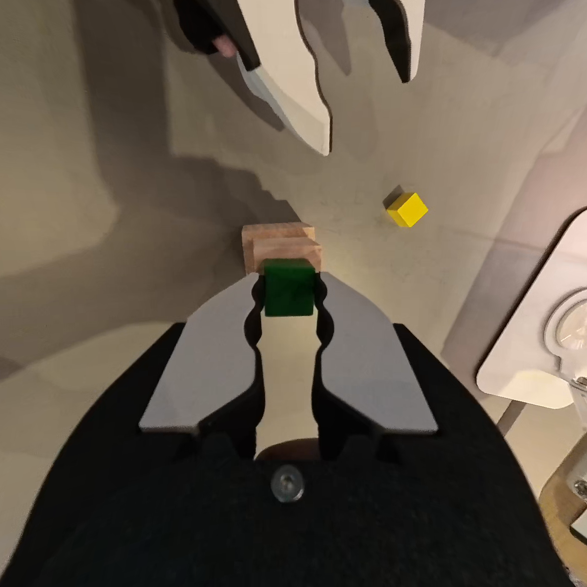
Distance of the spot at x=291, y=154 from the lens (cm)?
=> 21.8 centimeters
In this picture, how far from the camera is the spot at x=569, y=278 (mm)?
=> 291 millimeters
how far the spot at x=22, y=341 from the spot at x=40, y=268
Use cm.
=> 7.2 centimeters
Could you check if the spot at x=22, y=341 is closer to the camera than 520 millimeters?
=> yes
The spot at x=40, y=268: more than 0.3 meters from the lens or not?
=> no
